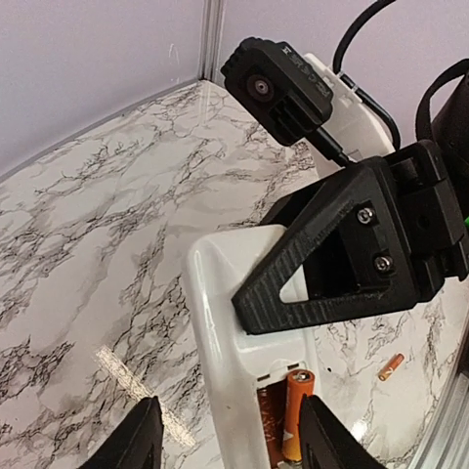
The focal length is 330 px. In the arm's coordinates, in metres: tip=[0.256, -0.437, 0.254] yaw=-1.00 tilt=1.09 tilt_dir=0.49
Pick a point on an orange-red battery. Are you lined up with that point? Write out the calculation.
Orange-red battery: at (398, 359)
Going straight down, the gripper lands at: (222, 421)
Gap right in the picture ≈ 0.240 m
Gap up in the picture ≈ 0.086 m
Picture right, in the arm's axes = (cos(yaw), sin(yaw)) = (cos(-1.00), sin(-1.00)) = (0.540, -0.841)
Picture up, in the arm's axes = (-sin(yaw), cos(yaw)) = (0.841, 0.540)
Move = gap right × picture right + gap up × picture up = 0.240 × (0.540, -0.841) + 0.086 × (0.841, 0.540) = (0.202, -0.155) m
New position = tip + move = (0.256, -0.437) + (0.202, -0.155) = (0.458, -0.592) m
Distance to move = √(0.202² + (-0.155)²) = 0.255 m
Lined up (within 0.02 m)? 0.255 ≥ 0.02, so no
